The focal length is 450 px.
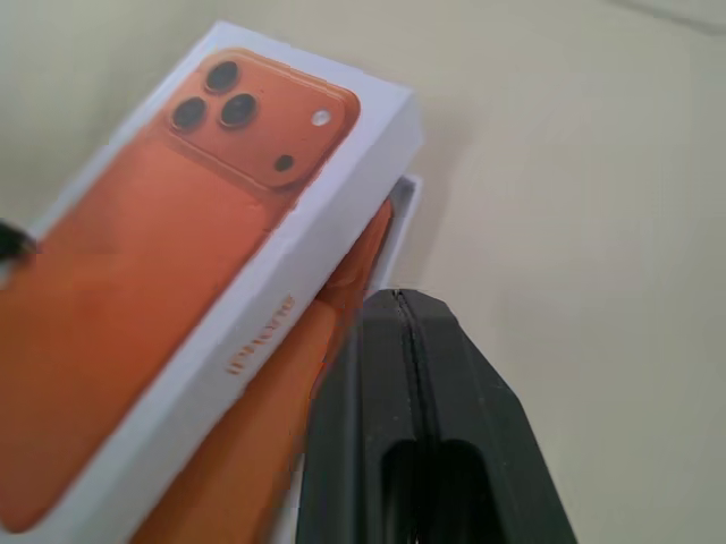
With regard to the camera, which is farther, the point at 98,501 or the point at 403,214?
the point at 403,214

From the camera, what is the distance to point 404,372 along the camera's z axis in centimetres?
6.5

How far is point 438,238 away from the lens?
0.583 feet

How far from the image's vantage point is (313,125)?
0.493ft

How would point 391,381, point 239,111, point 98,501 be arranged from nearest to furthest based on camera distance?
point 391,381 → point 98,501 → point 239,111

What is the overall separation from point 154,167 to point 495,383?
138 mm

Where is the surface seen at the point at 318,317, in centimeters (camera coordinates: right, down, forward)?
(-1.3, 1.6, 15.5)

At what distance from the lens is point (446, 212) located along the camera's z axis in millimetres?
180

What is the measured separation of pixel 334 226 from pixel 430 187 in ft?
0.186

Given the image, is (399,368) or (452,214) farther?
(452,214)

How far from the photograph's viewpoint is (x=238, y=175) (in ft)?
0.486

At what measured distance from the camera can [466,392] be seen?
6.2 cm

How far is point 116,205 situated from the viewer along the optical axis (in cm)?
15.2

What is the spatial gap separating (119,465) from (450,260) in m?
0.128

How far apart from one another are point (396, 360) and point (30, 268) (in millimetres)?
140

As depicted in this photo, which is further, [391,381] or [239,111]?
[239,111]

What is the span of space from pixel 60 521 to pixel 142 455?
25 mm

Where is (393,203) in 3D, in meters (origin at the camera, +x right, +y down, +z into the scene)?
(0.014, -0.027, 0.175)

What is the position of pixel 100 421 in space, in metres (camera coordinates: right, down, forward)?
(-0.071, 0.042, 0.123)

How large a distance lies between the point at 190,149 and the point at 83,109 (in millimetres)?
96

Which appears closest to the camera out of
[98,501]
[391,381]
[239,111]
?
[391,381]

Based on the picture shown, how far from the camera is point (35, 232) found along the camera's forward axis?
0.153 m

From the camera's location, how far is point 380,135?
0.146 m
